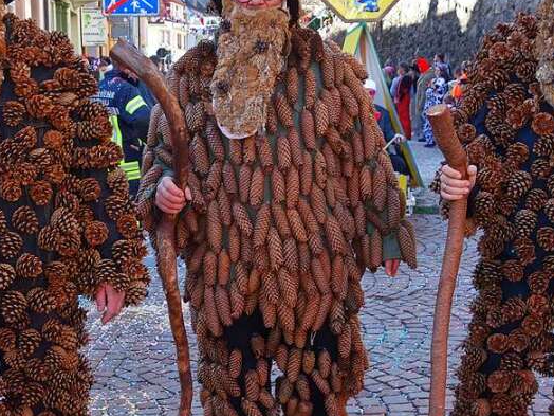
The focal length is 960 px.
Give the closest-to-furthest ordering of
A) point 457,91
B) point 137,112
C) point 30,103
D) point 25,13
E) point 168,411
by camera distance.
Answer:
point 30,103, point 168,411, point 137,112, point 457,91, point 25,13

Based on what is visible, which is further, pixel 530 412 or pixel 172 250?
pixel 530 412

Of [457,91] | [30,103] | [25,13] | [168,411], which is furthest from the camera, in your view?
[25,13]

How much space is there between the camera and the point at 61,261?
3062 millimetres

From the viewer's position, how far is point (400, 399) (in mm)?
5105

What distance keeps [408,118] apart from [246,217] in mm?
19702

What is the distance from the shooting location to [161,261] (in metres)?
3.41

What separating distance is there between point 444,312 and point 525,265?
1.67 ft

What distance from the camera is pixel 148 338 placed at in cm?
630

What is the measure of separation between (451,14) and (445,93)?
11364 mm

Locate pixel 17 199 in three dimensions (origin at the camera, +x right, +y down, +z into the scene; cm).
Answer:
(-83, -3, 300)

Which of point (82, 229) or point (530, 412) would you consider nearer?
point (82, 229)

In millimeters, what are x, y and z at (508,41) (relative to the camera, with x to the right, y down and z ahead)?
(826, -596, 3584)

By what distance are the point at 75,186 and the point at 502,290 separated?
1.56 meters

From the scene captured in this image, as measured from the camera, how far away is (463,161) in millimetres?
3203

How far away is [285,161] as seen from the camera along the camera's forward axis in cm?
345

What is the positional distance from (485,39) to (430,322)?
10.9ft

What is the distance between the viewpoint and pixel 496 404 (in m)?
3.57

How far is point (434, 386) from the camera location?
3063mm

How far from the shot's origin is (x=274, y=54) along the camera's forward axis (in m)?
3.50

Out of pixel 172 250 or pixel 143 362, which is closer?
pixel 172 250

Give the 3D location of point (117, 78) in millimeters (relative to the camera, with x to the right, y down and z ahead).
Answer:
(-1431, -1162, 8589)

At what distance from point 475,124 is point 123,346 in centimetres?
327
